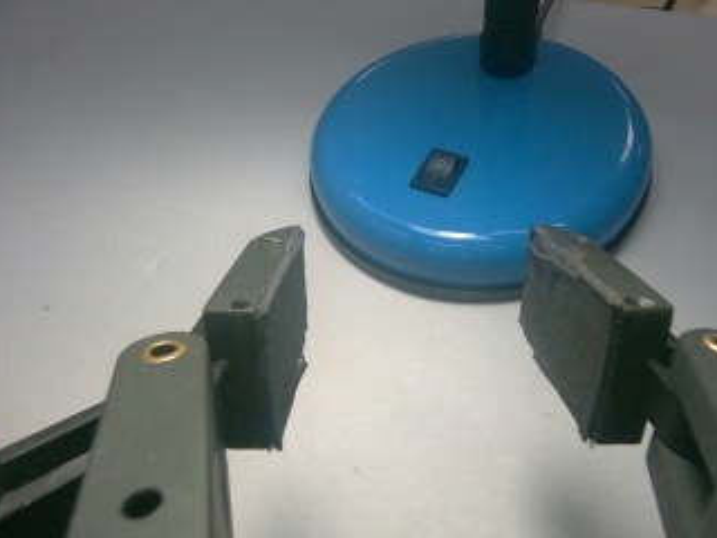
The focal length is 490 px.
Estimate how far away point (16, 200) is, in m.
0.24
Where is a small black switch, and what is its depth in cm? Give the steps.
Location: (442, 169)
Edges: (424, 163), (455, 181)
Apparent size = √((455 − 424)² + (181 − 163)²) = 36 px
Real size ≈ 1.4 cm
Depth = focal length × real size ÷ apparent size = 490 × 1.4 ÷ 36 = 19.1 cm
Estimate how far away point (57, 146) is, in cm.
26.5
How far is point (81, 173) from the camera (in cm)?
24.9
